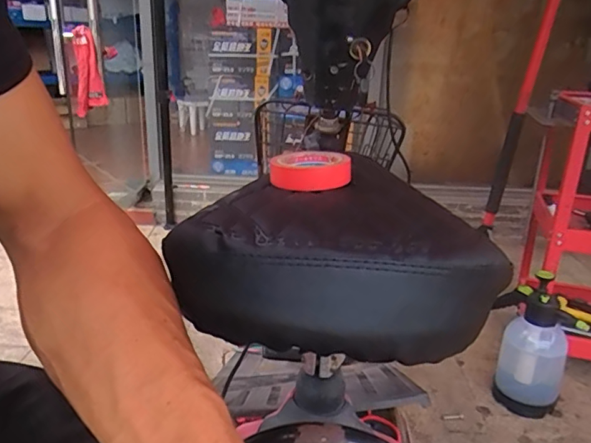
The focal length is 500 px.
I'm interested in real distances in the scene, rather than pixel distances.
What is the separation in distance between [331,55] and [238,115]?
1377 millimetres

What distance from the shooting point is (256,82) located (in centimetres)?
198.2

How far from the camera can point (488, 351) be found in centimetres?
142.4

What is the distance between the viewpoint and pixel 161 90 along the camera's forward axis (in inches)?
74.14

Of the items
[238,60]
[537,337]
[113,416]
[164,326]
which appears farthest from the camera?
[238,60]

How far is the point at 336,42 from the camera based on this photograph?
0.70m

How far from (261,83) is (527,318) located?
1281mm

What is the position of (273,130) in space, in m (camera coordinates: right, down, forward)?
(-0.055, -0.228, 1.254)

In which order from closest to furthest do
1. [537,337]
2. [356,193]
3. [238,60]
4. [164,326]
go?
[164,326] → [356,193] → [537,337] → [238,60]

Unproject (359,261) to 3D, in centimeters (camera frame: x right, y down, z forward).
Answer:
(3.2, 2.0, 25.2)

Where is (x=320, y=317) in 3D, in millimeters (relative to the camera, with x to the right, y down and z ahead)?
(12, 48, 250)

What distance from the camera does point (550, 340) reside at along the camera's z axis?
117.3cm

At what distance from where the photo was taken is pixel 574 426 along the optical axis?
1.20 meters

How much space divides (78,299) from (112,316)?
0.02 m

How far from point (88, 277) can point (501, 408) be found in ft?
4.00

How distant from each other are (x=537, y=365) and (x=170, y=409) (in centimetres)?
117.5

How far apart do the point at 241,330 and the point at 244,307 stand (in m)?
0.02

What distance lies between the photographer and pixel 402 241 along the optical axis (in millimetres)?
263

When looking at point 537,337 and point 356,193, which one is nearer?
point 356,193

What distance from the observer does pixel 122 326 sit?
0.821ft

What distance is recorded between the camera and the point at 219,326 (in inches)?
11.73

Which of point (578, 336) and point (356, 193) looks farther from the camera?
point (578, 336)

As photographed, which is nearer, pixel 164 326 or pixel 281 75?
pixel 164 326
